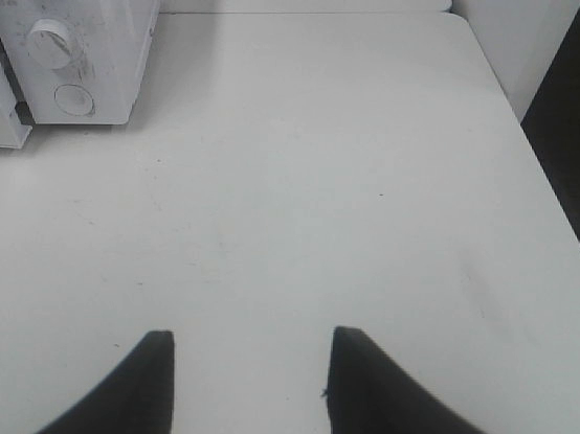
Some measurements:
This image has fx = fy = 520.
The lateral offset of the microwave located at [73, 52] from the gripper fingertips is 0.14 m to the left.
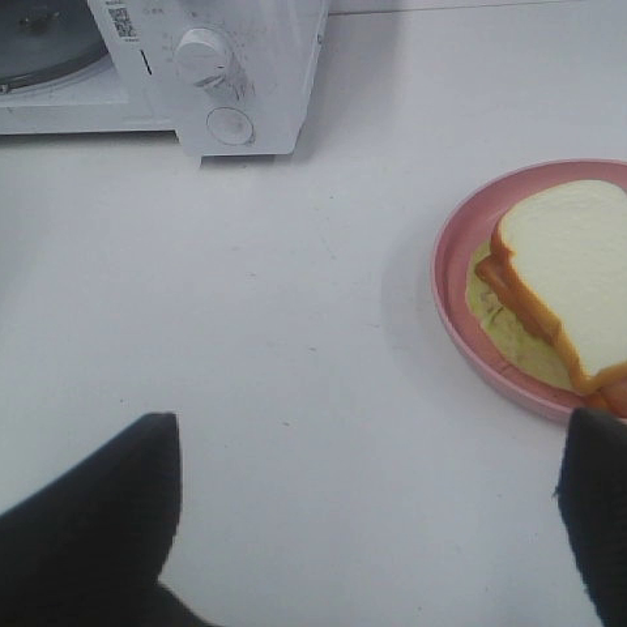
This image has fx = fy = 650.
The lateral offset of the round pink plate located at [466, 242] from the gripper fingertips is 0.07 m to the right.
